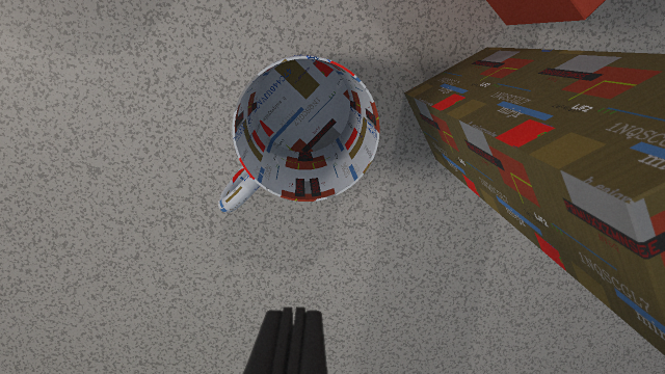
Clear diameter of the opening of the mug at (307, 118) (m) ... 0.075
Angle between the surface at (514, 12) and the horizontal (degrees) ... 90
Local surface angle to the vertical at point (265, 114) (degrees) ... 90
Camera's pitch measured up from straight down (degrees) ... 19
